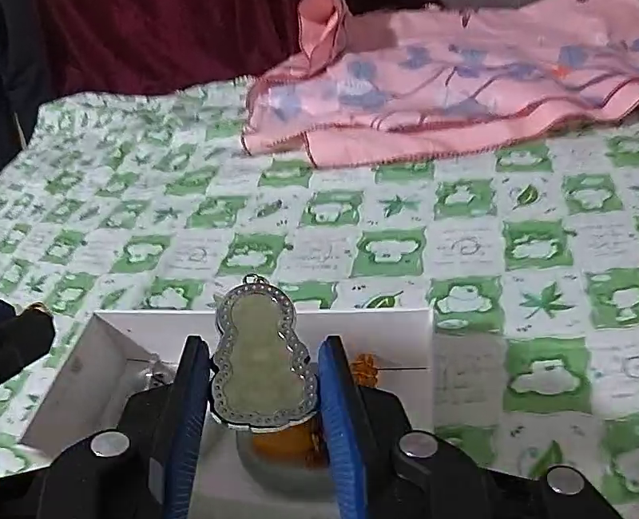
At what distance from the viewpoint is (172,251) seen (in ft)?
1.17

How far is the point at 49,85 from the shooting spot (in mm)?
673

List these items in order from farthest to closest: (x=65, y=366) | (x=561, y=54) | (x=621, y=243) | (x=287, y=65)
1. (x=287, y=65)
2. (x=561, y=54)
3. (x=621, y=243)
4. (x=65, y=366)

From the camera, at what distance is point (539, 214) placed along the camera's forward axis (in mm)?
300

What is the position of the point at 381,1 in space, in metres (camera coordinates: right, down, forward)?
(0.099, -0.371, 0.641)

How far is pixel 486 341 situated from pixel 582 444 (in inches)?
3.00

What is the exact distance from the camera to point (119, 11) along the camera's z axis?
56.6 centimetres

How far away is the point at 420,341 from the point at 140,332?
0.491ft

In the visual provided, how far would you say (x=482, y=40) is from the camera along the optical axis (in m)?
0.53

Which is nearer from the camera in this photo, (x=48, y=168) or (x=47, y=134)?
(x=48, y=168)

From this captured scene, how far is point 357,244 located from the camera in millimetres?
320

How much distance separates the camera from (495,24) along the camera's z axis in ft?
1.88

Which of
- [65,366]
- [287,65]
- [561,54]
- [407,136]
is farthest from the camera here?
[287,65]

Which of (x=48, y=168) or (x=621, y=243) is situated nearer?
(x=621, y=243)

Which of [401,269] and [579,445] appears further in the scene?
[401,269]

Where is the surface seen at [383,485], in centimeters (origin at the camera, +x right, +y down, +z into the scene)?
(1.1, 3.5, 7.1)

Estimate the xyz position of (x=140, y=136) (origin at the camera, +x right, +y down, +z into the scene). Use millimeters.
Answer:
(-204, -142, 525)

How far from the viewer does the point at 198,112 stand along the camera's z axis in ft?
1.77

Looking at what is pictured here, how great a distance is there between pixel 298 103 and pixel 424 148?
15.6 cm

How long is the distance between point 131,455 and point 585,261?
0.888 feet

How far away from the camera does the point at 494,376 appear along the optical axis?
0.738 ft

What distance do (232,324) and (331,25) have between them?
18.80 inches

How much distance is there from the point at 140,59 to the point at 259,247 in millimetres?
431
